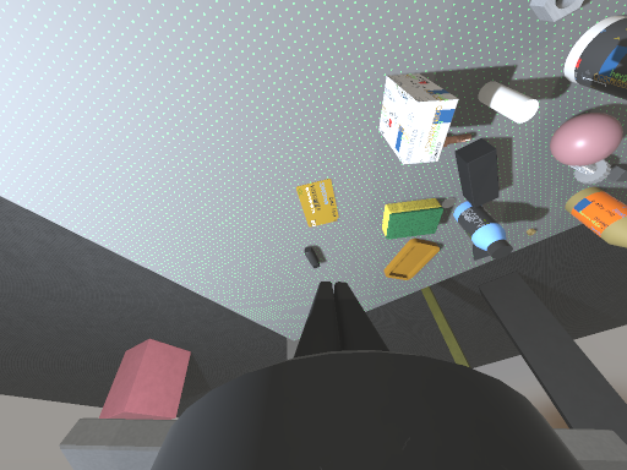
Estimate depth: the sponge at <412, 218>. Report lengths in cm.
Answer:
41.6 centimeters from the camera.
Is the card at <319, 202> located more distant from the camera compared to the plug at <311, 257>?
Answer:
No.
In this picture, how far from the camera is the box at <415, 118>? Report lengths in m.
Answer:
Its depth is about 0.240 meters.
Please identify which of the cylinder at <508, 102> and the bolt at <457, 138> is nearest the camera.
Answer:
The cylinder is closer to the camera.
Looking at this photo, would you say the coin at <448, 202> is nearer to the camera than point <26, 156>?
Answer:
No.
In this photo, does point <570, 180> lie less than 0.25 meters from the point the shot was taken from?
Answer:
No.
